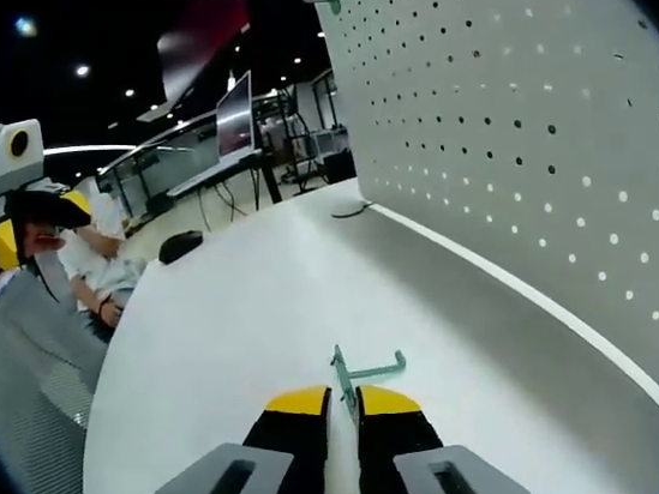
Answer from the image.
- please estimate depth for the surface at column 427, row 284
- 0.198 m
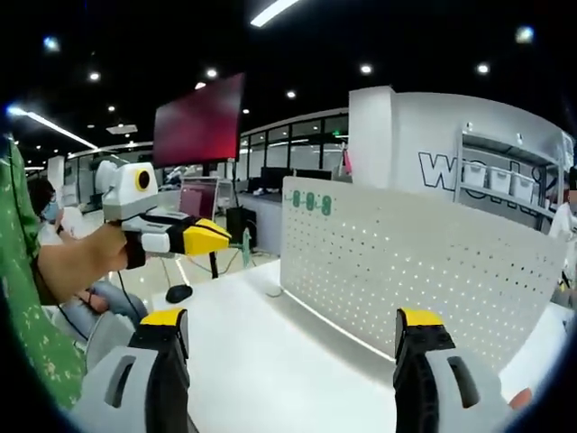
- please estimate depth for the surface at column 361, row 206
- 0.357 m
